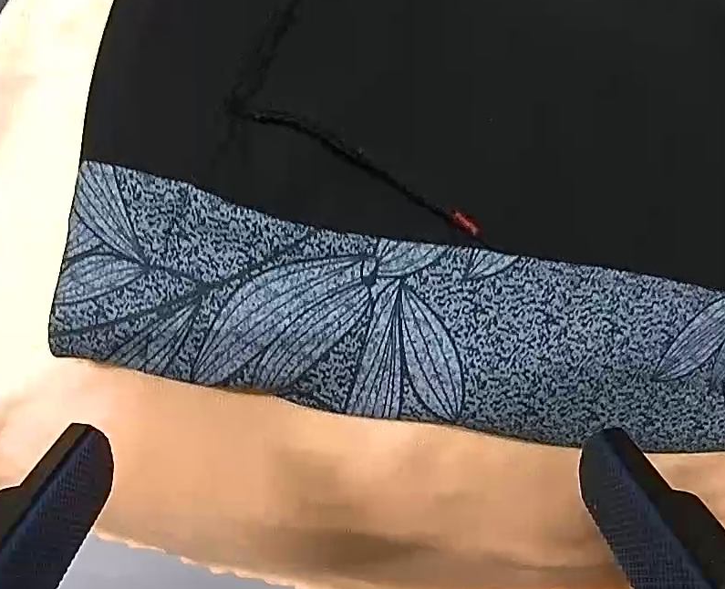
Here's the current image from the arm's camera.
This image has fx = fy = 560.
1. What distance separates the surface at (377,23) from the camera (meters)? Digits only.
0.193
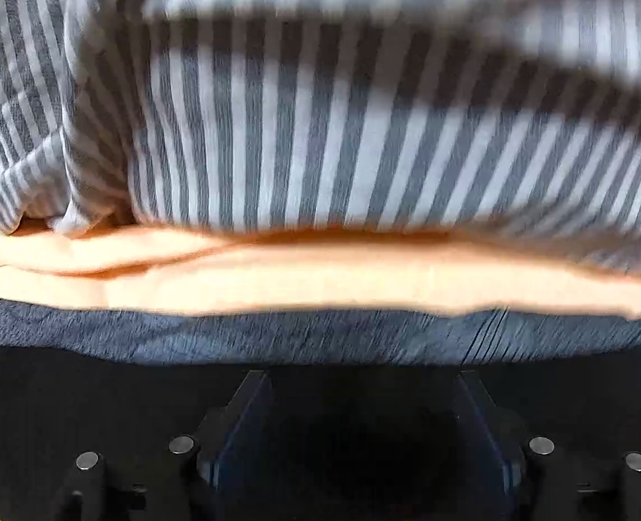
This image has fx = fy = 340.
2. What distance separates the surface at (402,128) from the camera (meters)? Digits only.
0.100
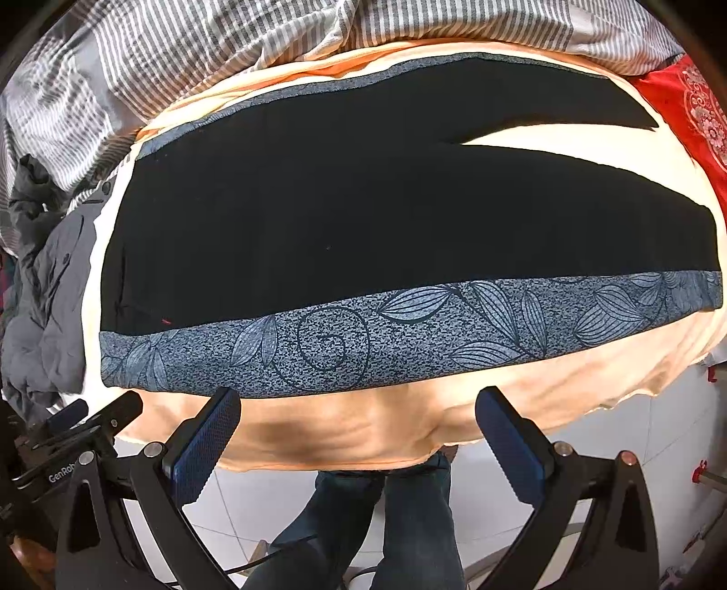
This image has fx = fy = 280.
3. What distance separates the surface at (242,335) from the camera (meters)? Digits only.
0.205
